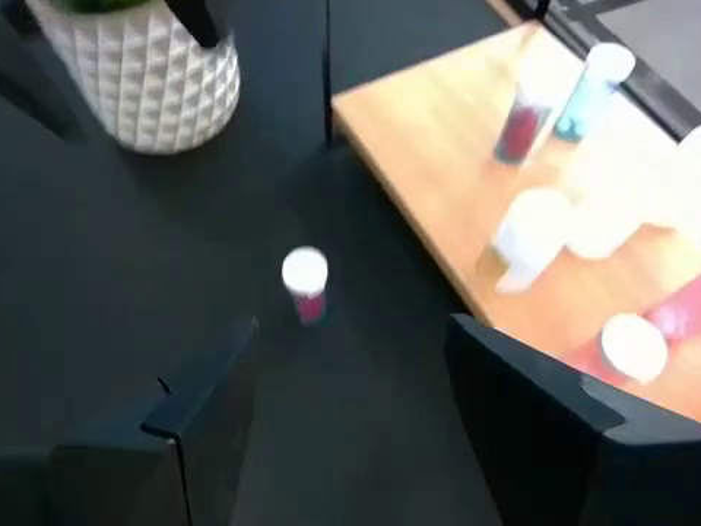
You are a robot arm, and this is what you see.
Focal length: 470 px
> Estimate the distance from the camera to the surface at x=222, y=119. Use a full sentence.
Looking through the camera, the surface at x=222, y=119 is about 400 mm away.
> Give the depth of the surface at x=449, y=59 relative to the camera. Use a full sentence.
The z-distance from the camera to the surface at x=449, y=59 is 389 mm.
> How far into the scene is the surface at x=0, y=181, counting from the camera? Use a full sentence.
Measured from the camera, the surface at x=0, y=181 is 378 mm away.
> Need depth of the surface at x=218, y=368 from the camera. Use a full sentence.
The depth of the surface at x=218, y=368 is 77 mm.
